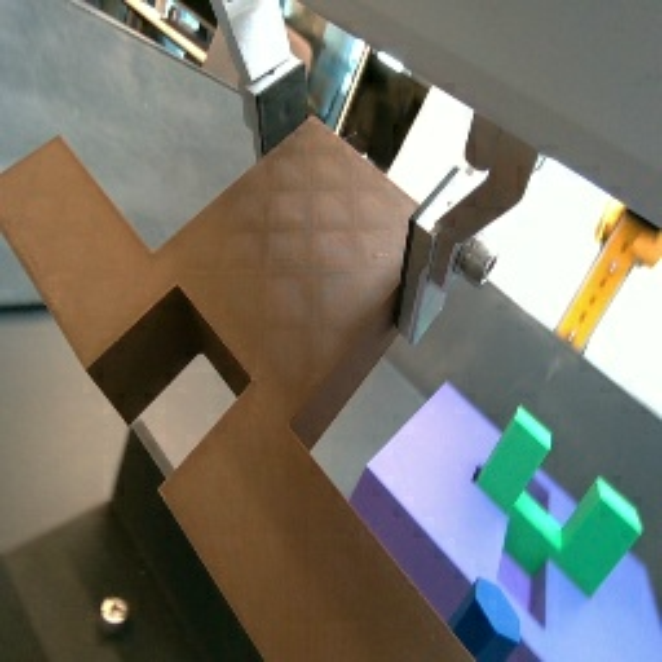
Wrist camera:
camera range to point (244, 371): 4 inches
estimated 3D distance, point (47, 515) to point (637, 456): 22 inches
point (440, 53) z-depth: 3 inches
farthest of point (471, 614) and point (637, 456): Point (637, 456)
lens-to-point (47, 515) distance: 8 inches
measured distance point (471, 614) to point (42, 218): 8 inches
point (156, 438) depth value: 11 inches
